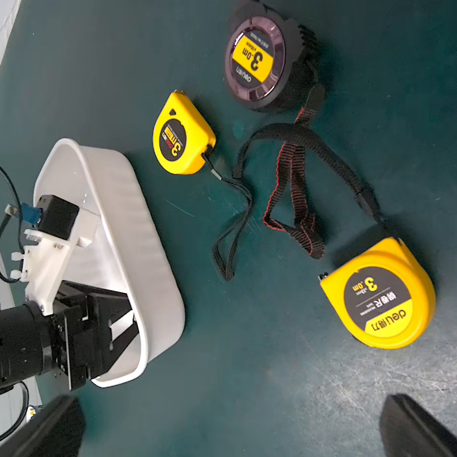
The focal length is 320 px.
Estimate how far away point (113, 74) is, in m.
0.379
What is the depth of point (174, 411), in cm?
38.5
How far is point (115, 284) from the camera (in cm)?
43.1
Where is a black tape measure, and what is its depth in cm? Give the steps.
Pixel: (273, 49)
Endpoints: (230, 35), (309, 90)
Size in the image = sqrt((309 - 230)^2 + (90 - 35)^2) = 96 px
Real size ≈ 6.4 cm
Distance = focal length * real size / size in the image = 320 * 6.4 / 96 = 21.3 cm
